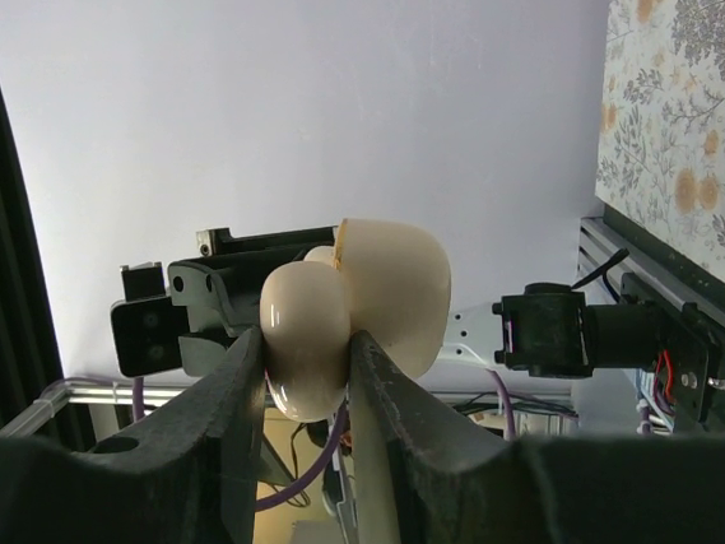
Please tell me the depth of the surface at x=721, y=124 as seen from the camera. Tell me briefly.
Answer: Its depth is about 44.5 cm.
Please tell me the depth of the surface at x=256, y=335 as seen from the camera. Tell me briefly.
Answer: Its depth is about 13.2 cm.
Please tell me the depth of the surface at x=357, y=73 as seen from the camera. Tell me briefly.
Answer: Its depth is about 79.0 cm.
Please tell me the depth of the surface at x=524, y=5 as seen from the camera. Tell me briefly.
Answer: Its depth is about 74.2 cm.
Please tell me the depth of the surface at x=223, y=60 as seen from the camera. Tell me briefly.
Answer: Its depth is about 79.9 cm.
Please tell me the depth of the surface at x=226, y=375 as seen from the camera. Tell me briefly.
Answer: Its depth is about 10.4 cm.
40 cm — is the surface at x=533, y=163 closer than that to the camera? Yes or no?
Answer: No.
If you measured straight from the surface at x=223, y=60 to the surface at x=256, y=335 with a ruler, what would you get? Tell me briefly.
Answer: The distance is about 76.5 cm.
